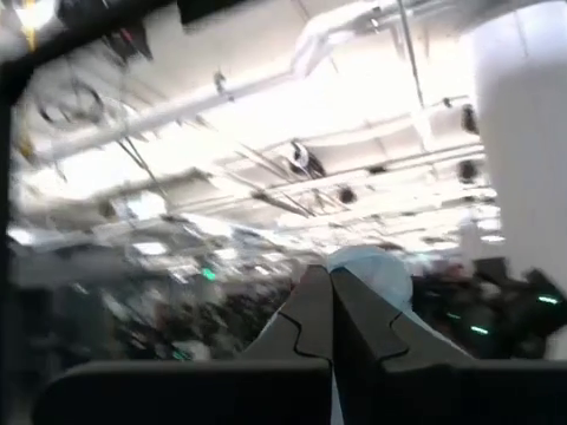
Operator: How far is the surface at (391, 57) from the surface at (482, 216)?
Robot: 9.9 ft
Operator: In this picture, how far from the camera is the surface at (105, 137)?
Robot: 11.3 ft
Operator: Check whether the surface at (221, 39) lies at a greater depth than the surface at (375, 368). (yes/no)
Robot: Yes
